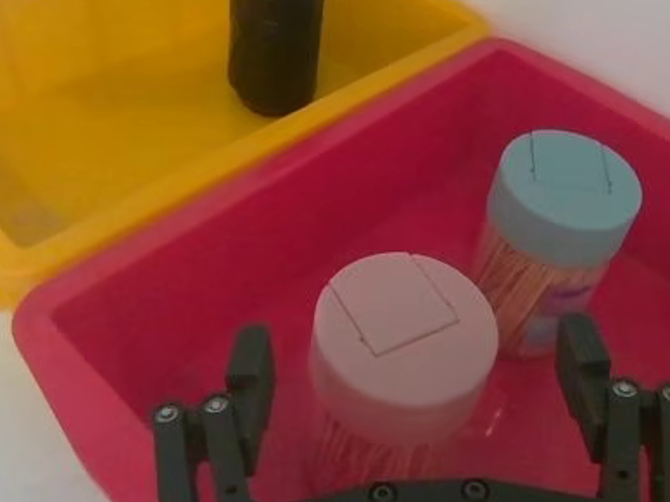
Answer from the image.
the spot at <199, 200> distance from viewpoint = 0.223 meters
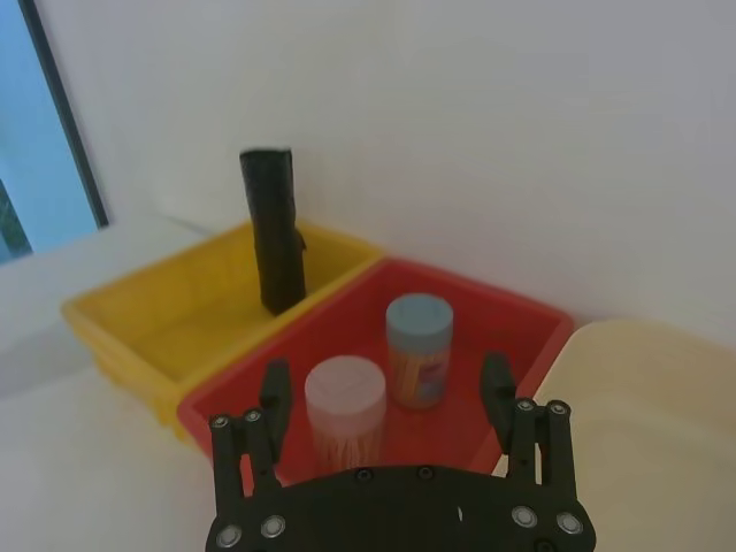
the spot at <337, 335> distance from viewpoint = 0.389 meters
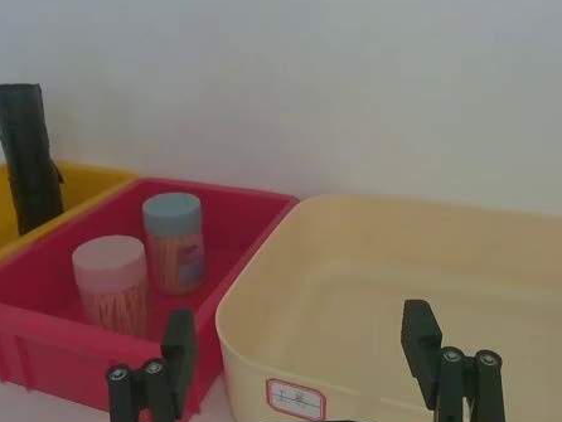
the spot at <434, 9> distance from viewpoint = 0.392 meters
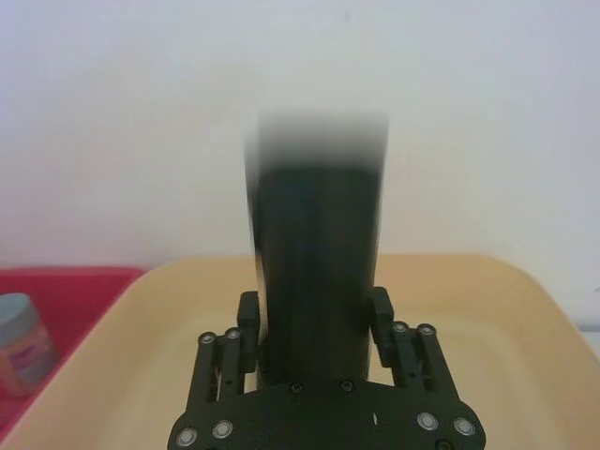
the spot at <376, 122> distance from viewpoint = 0.303 meters
